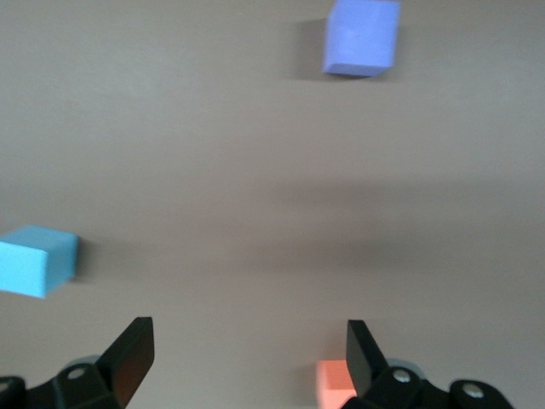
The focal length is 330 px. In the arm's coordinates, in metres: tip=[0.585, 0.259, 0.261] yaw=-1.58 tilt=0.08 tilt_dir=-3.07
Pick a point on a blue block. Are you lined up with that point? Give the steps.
Blue block: pixel (37, 255)
Going straight down, the gripper lands at: (262, 211)
Error right in the picture ≈ -0.254 m
Error up in the picture ≈ -0.033 m
Picture right, in the arm's axes = (cos(yaw), sin(yaw)) = (cos(-1.58), sin(-1.58)) = (-0.009, -1.000)
Picture up, in the arm's axes = (-sin(yaw), cos(yaw)) = (1.000, -0.009)
Move = error right × picture right + error up × picture up = -0.254 × (-0.009, -1.000) + (-0.033) × (1.000, -0.009) = (-0.031, 0.254) m
Goal = tip + move = (0.585, 0.259) + (-0.031, 0.254) = (0.554, 0.513) m
Distance to move = √((-0.031)² + 0.254²) = 0.256 m
Lined up (within 0.02 m)? 0.256 ≥ 0.02, so no
